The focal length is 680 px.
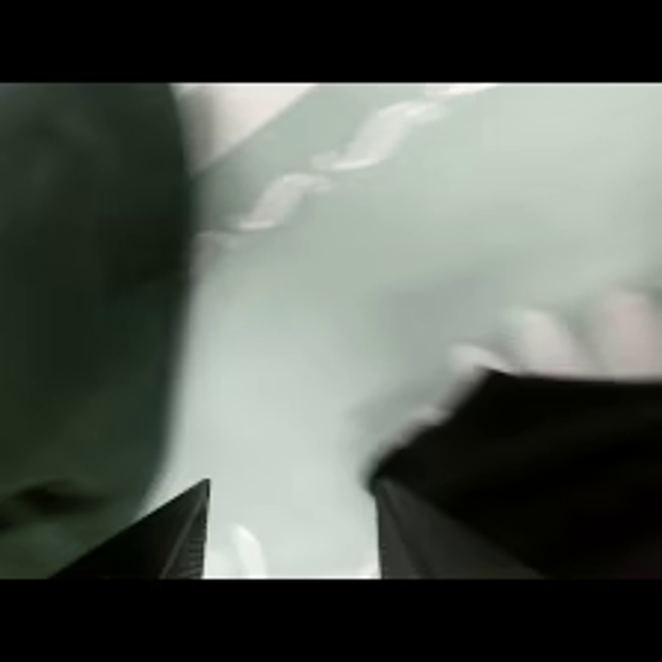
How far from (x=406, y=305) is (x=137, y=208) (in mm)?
90

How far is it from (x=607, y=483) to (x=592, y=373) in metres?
0.031

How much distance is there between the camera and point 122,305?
23.0 centimetres

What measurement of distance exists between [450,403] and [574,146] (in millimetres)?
75

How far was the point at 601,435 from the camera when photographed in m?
0.173

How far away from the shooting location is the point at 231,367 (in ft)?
0.751

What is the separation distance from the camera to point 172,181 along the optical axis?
0.679ft

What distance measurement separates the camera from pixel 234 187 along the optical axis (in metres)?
0.200

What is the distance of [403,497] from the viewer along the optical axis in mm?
179

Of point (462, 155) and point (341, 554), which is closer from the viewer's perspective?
point (462, 155)

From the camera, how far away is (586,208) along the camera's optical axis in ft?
0.502

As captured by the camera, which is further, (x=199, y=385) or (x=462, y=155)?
(x=199, y=385)

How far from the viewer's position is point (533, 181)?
157mm

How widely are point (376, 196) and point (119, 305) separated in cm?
9.8

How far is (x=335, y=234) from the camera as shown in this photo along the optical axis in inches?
7.51

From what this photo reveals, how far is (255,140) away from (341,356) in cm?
6.7

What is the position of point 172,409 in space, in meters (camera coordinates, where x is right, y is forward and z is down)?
(-0.042, 0.249, 0.015)

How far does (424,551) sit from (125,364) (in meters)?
0.132

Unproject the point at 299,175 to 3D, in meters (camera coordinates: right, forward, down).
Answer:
(0.003, 0.189, -0.054)

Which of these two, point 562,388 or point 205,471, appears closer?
point 562,388

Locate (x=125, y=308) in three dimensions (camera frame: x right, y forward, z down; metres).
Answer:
(-0.055, 0.230, -0.020)
